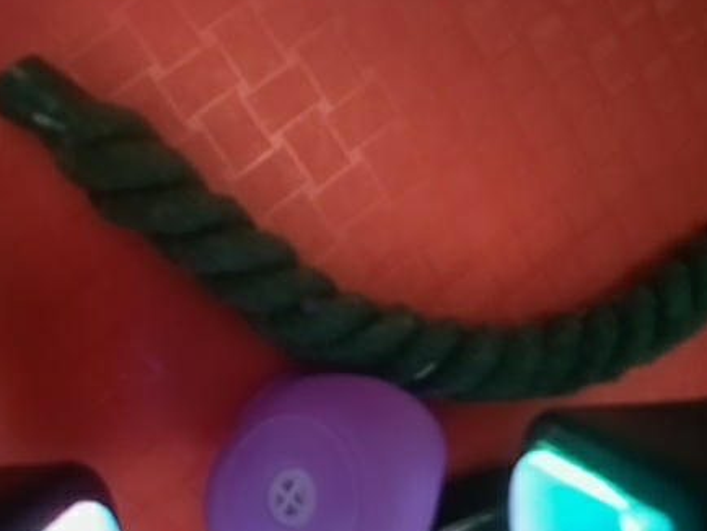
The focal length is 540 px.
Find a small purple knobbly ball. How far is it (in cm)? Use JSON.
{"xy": [321, 512], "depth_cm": 6.2}
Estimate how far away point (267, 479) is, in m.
0.066
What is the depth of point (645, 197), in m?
0.092
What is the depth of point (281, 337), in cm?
7.0
